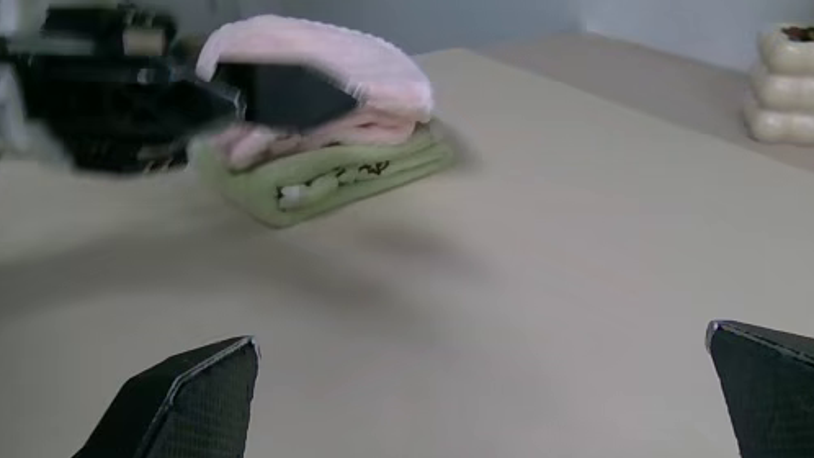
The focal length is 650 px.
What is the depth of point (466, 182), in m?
0.482
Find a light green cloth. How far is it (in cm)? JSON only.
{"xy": [337, 177], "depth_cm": 43.9}
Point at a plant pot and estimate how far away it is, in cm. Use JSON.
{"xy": [813, 95], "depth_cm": 51.3}
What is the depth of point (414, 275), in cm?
37.6
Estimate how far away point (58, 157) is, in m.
0.255
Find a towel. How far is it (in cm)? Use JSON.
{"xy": [391, 89], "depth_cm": 41.9}
